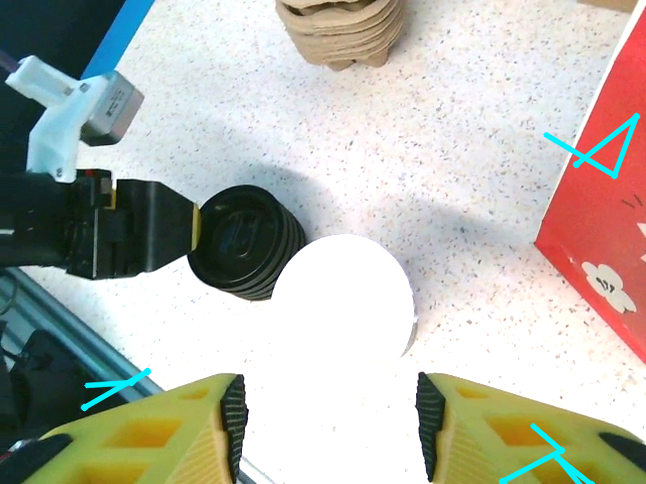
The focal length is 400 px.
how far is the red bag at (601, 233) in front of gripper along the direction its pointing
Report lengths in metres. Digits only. 0.114
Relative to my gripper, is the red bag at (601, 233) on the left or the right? right
